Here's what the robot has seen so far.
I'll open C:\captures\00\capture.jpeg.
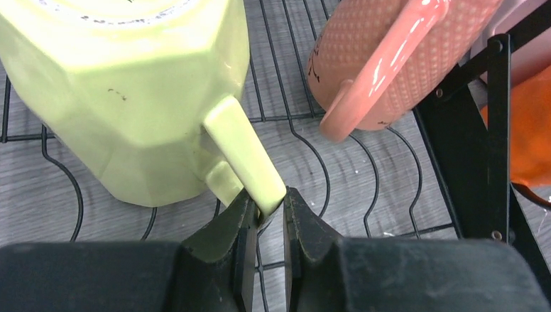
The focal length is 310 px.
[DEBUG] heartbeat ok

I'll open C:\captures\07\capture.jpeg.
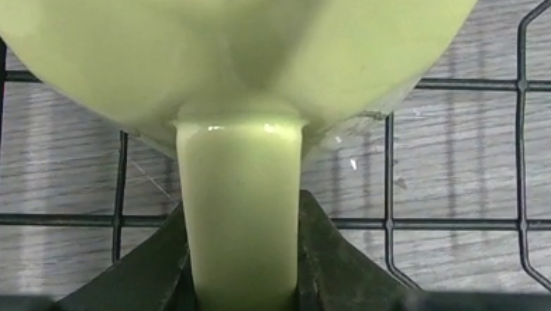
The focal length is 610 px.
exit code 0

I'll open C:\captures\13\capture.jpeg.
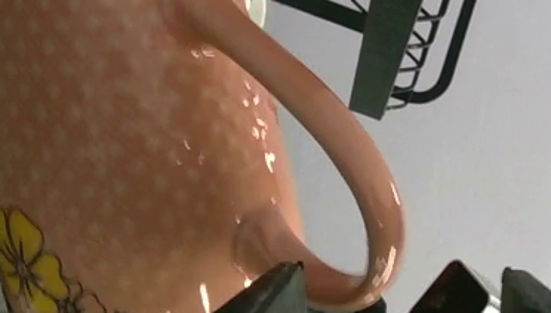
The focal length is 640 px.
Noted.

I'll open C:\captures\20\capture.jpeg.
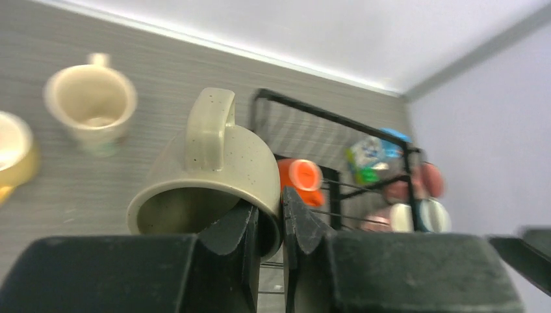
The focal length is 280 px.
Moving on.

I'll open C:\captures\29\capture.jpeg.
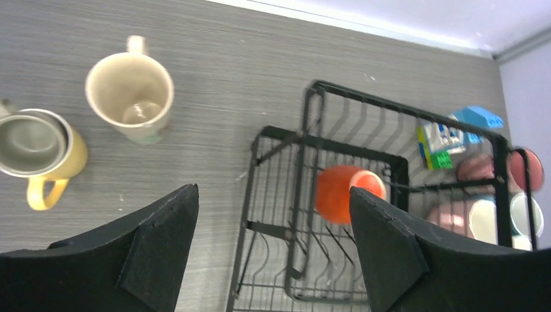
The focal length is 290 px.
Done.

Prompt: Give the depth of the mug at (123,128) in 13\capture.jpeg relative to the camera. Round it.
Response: about 15 cm

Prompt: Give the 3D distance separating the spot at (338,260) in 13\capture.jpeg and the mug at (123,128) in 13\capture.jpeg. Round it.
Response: about 63 cm

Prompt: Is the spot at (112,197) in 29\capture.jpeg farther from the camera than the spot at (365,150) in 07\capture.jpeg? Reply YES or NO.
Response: YES

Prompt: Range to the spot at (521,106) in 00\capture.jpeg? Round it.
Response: about 23 cm

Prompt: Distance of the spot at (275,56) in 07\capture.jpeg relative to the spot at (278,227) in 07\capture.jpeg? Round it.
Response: about 3 cm

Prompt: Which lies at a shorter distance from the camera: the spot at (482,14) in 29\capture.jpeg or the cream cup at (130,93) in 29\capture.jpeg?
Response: the cream cup at (130,93) in 29\capture.jpeg

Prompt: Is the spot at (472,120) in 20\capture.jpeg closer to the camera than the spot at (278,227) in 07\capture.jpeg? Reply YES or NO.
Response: NO

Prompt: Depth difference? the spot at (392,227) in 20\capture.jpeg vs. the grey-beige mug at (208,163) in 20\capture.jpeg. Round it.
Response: about 45 cm

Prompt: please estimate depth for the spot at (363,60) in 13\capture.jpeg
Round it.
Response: about 27 cm

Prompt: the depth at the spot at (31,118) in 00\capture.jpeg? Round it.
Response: about 19 cm

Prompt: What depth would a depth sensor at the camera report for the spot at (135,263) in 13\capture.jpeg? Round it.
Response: about 15 cm

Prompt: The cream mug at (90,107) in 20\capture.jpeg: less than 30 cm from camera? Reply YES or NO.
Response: NO

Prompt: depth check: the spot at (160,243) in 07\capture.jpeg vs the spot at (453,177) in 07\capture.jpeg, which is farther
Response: the spot at (453,177) in 07\capture.jpeg

